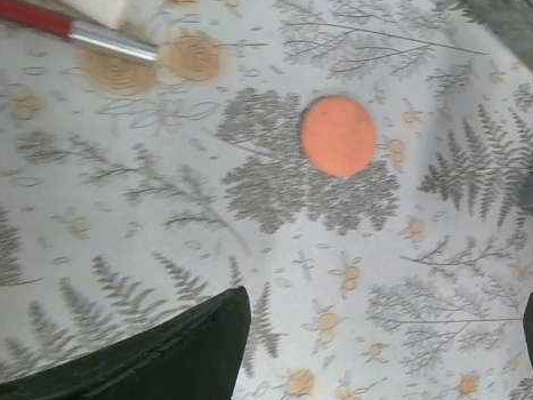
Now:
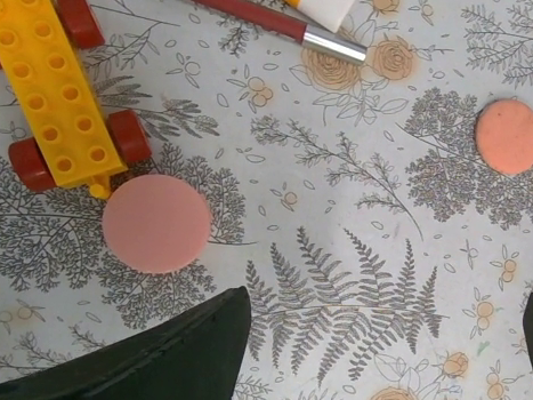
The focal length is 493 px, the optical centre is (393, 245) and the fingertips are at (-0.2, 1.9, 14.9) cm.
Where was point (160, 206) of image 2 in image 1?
out of view
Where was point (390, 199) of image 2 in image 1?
[206, 214]
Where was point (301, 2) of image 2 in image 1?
out of view
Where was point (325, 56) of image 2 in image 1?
[107, 56]
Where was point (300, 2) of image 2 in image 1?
out of view
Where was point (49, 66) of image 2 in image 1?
out of view
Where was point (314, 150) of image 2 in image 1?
[105, 166]
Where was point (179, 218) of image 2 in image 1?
out of view
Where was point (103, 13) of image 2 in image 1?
out of view
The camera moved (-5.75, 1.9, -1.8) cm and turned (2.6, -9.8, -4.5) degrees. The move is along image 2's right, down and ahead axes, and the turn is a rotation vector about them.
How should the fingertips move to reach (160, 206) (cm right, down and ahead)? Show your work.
Same point in image 1: out of view, so can't triangulate
Depth ≈ 26.8 cm
Right of the camera ≈ -12.8 cm
Down from the camera ≈ -2.2 cm
Offset = (right, down, depth) - fingertips = (-12.8, -2.2, 26.8) - (-0.2, 1.9, 14.9) = (-12.6, -4.1, 11.9) cm
Between the fingers? no
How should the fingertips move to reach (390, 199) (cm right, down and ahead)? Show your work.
Same point in image 1: (206, 214)
Lens distortion: small
Corrected for the turn = (206, 214) rotated by (-2.6, 9.8, 4.5) degrees = (300, 227)
Disparity in x = 300 - 390 = -90 px
Pixels from centre = 300 - 393 = -93 px
Depth = (focal length * move right - pixels from centre * move ahead) / disparity = (493 * (-5.75) - (-93) * (-1.8)) / (-90) = (-2834.75 - 167.4) / (-90) = -3002.15 / (-90) = 33.4 cm
Right of the camera = (x - centre x) * depth / focal length = (390 - 393) * 33.4 / 493 = -0.2 cm
Down from the camera = (y - centre y) * depth / focal length = (199 - 245) * 33.4 / 493 = -3.1 cm
Offset = (right, down, depth) - fingertips = (-0.2, -3.1, 33.4) - (-0.2, 1.9, 14.9) = (0.0, -5.0, 18.5) cm
Between the fingers? no
